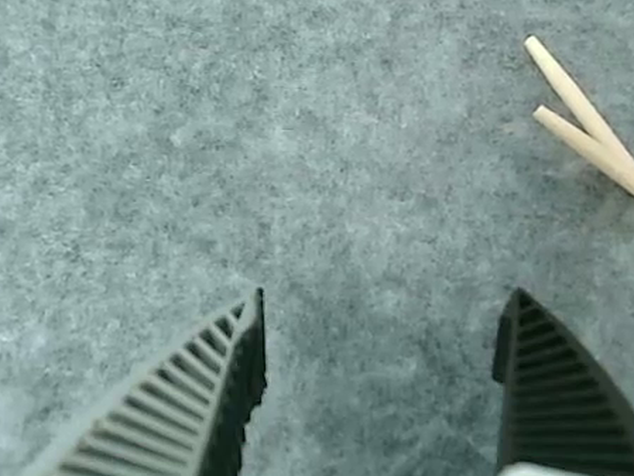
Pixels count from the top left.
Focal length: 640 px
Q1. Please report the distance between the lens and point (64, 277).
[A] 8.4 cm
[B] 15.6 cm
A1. B

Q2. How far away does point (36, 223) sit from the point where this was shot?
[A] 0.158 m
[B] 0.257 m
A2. A

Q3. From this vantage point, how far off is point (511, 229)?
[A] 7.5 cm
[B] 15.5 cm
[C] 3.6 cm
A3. B

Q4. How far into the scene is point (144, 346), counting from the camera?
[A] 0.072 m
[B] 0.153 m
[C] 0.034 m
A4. B

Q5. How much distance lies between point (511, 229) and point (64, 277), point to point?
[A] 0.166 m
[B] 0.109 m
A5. B

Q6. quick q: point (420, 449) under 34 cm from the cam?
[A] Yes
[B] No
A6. A

